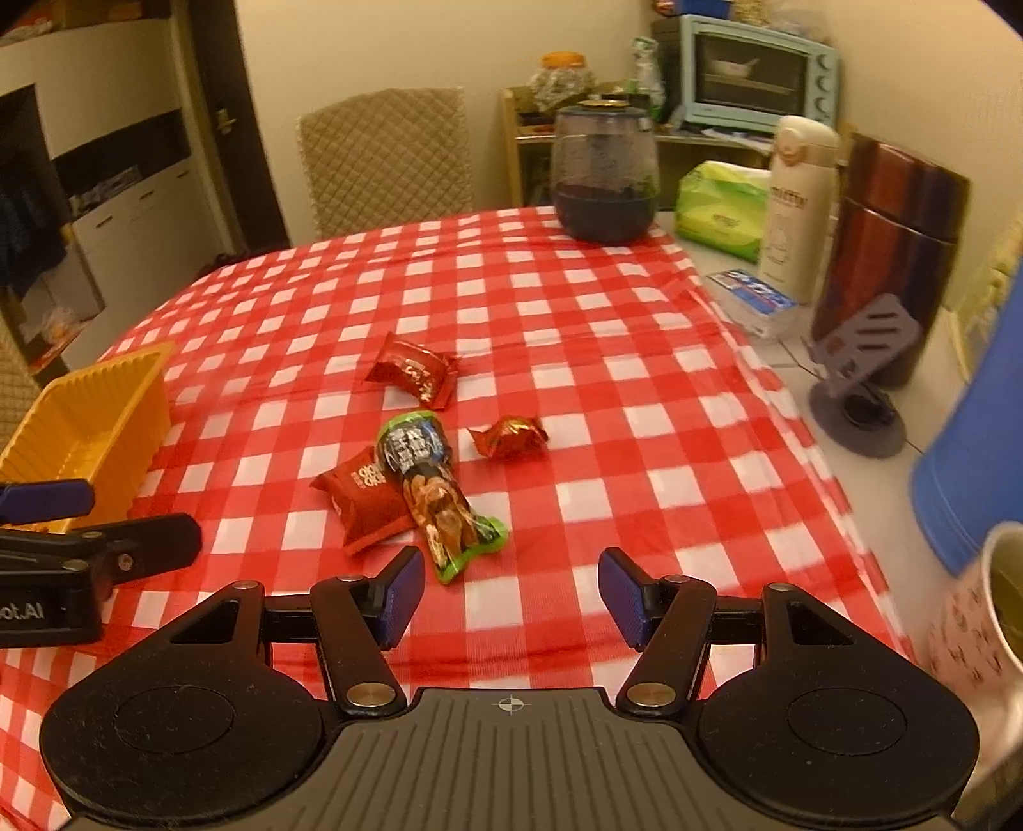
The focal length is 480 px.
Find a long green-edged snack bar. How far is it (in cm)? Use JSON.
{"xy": [435, 489], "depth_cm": 24.4}
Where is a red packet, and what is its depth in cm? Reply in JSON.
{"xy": [363, 496], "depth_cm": 25.3}
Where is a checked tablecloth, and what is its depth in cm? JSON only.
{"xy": [640, 357], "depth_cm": 34.6}
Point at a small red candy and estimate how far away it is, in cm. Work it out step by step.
Location: (508, 439)
Edges: (474, 446), (544, 429)
Size in pixels = sqrt((544 - 474)**2 + (446 - 429)**2) = 72 px
Actual size ~ 4.3 cm
Depth = focal length * actual size / size in pixels = 480 * 4.3 / 72 = 28.7 cm
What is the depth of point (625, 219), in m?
0.48
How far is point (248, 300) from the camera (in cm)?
50.7
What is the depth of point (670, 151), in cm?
104.4
